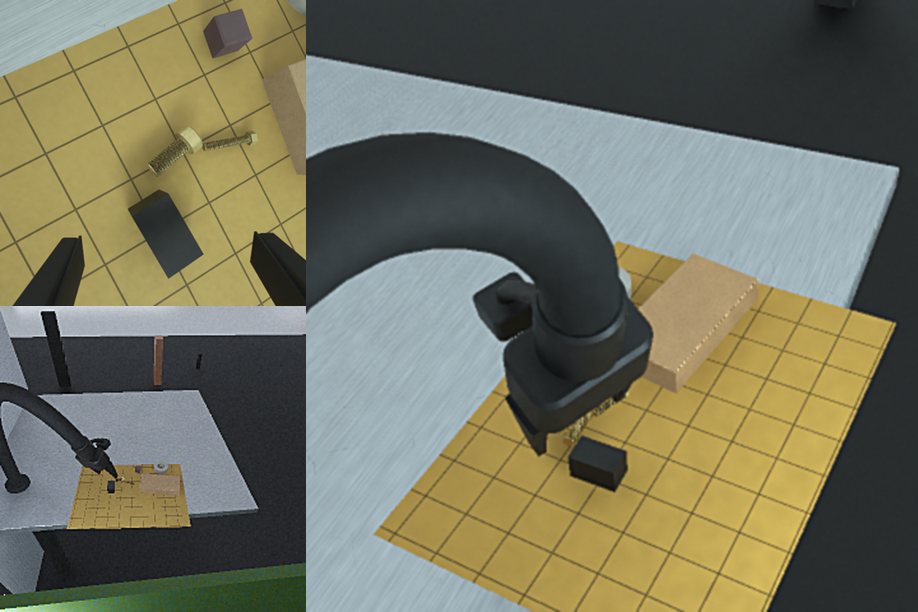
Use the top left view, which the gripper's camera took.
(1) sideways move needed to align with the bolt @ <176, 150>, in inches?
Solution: Right by 0.5 inches
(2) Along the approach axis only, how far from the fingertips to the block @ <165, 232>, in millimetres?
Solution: 40 millimetres
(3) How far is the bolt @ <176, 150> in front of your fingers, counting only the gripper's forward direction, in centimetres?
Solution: 7.2 centimetres
